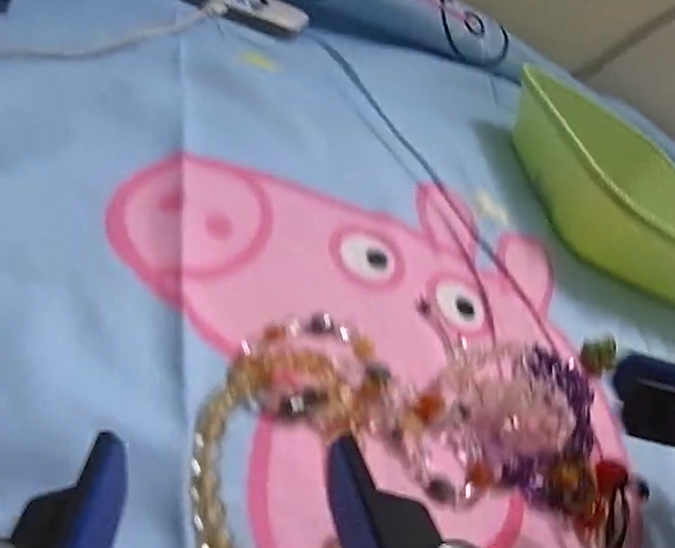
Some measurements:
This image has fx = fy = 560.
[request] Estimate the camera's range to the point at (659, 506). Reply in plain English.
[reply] The point at (659, 506) appears at a camera distance of 8.3 inches.
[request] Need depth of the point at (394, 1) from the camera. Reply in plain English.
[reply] The range from the camera to the point at (394, 1) is 15.4 inches.
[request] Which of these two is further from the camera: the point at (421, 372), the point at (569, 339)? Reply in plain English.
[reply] When the point at (421, 372) and the point at (569, 339) are compared by camera distance, the farther is the point at (569, 339).
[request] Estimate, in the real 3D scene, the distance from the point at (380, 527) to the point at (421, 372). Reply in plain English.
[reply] From the point at (380, 527) to the point at (421, 372) it is 4.4 inches.
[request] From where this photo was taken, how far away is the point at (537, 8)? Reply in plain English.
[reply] In this image, the depth of the point at (537, 8) is roughly 17.7 inches.
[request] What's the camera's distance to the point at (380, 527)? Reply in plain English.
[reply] The z-distance from the camera to the point at (380, 527) is 3.4 inches.
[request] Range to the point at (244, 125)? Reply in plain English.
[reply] The point at (244, 125) sits 10.0 inches from the camera.
